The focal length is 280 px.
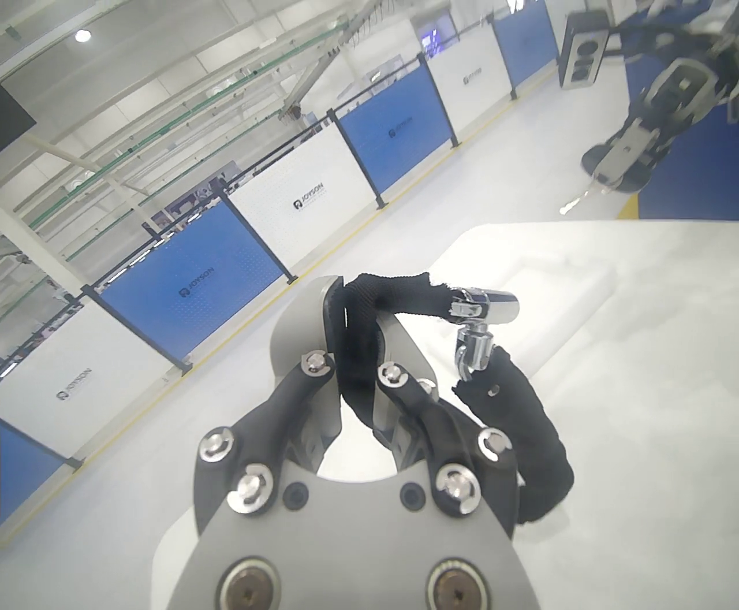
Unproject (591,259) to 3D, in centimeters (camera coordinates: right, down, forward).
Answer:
(37.6, -7.5, 43.0)

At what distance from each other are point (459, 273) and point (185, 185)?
5.92 meters

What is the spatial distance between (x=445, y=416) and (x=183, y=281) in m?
3.20

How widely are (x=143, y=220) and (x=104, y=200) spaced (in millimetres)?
619

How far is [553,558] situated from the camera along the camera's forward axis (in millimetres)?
221

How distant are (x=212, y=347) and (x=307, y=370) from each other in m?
3.39

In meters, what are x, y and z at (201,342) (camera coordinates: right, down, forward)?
(-1.746, 0.412, 3.032)

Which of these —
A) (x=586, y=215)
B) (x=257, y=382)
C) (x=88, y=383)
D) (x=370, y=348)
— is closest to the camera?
(x=370, y=348)

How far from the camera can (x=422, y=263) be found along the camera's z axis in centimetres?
206.2

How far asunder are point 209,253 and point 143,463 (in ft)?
6.24

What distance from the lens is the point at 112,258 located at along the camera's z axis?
418.1cm

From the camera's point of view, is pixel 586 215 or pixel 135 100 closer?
pixel 586 215

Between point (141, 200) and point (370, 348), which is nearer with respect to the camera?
point (370, 348)

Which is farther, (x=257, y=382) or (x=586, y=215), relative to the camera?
(x=257, y=382)

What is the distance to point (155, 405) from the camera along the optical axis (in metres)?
2.71

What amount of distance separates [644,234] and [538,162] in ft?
7.74

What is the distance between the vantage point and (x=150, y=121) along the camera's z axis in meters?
4.14

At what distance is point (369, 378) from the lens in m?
0.12

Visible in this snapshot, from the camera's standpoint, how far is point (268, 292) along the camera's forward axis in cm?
323.6

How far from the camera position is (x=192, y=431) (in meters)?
1.98

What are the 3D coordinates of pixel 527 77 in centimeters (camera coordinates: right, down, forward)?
(235.2, -317.0, 359.9)

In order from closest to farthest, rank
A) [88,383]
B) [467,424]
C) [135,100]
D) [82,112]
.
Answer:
[467,424] → [88,383] → [82,112] → [135,100]

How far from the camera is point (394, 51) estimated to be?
5.08m
